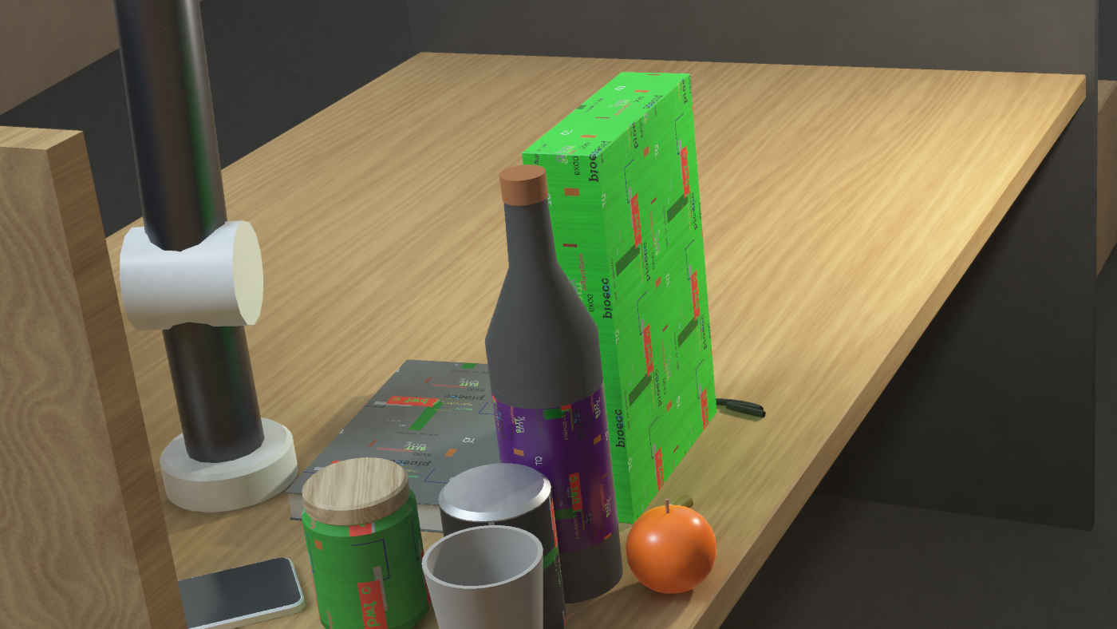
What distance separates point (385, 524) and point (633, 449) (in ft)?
0.709

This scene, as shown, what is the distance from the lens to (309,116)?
4.582 meters

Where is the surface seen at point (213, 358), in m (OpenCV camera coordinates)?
(-0.262, 0.033, 1.470)

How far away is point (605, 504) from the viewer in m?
1.318

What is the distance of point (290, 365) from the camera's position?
174.6 centimetres

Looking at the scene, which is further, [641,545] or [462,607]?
[641,545]

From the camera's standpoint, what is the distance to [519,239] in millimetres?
1249

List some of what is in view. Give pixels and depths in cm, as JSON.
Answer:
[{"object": "bottle", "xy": [553, 389], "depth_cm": 126.5}, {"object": "jar", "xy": [365, 546], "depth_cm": 127.6}]

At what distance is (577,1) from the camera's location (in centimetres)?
253.4

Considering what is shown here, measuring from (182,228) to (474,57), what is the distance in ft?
4.029

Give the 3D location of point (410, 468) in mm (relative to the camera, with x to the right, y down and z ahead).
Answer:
(-114, 118, 1484)

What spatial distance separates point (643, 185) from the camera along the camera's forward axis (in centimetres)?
138.6

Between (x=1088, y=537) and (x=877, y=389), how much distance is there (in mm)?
1001

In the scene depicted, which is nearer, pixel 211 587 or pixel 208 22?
pixel 211 587

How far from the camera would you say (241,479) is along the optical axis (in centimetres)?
148.9

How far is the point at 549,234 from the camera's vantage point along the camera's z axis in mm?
1254

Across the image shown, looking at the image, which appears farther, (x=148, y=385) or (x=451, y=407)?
(x=148, y=385)

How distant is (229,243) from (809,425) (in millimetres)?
476
